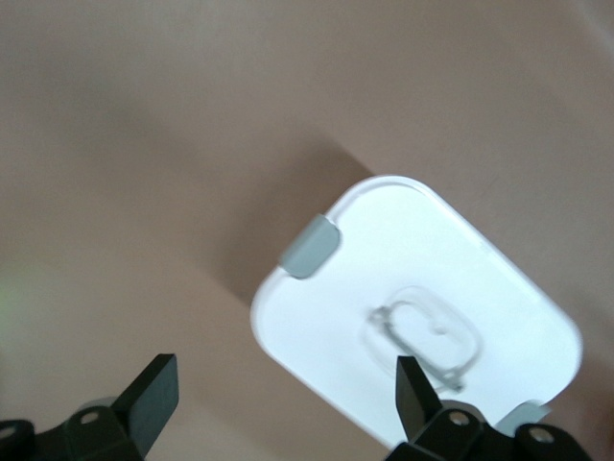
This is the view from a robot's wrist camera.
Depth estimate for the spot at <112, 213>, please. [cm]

About 50.3 cm

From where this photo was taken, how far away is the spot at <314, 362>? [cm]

About 39.7 cm

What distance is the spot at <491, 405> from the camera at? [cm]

About 41.7 cm

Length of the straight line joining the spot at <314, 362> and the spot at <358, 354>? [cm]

About 4.8 cm

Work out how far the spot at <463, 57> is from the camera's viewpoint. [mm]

About 467 mm

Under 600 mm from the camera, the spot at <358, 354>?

Yes

